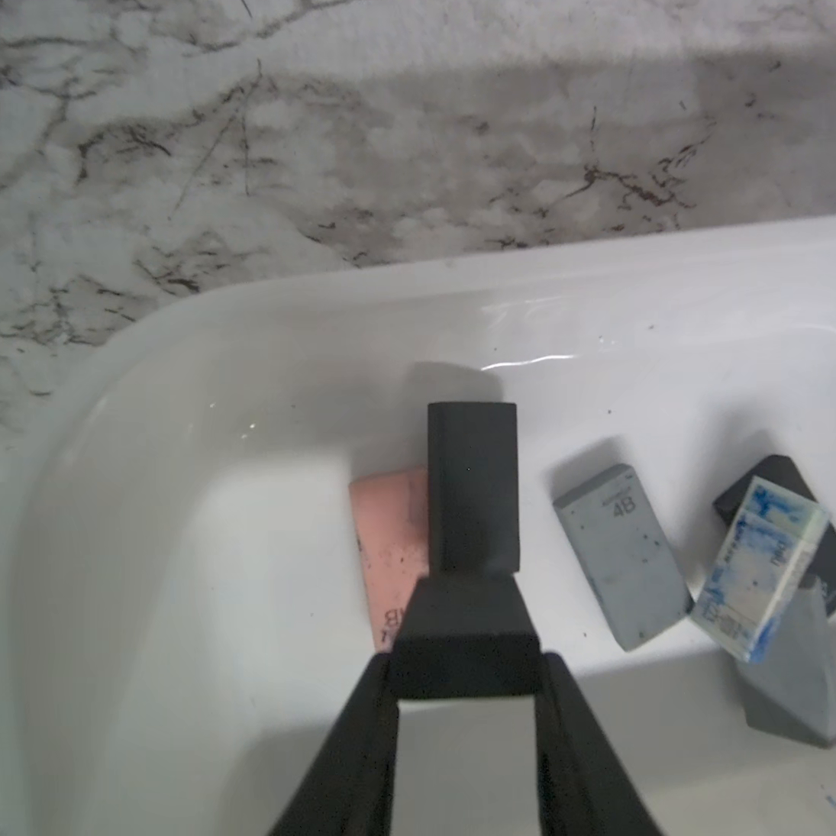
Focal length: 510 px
[request] If a robot told to pick up whichever of the white eraser at <777, 528> or the pink eraser at <390, 497> is on the left grabbed the wrong one, which did it grab?
[reply] the white eraser
[request] If this picture were rotated 180 degrees, would the pink eraser at <390, 497> end up to the right or left of the black eraser at <833, 566>?
[reply] right
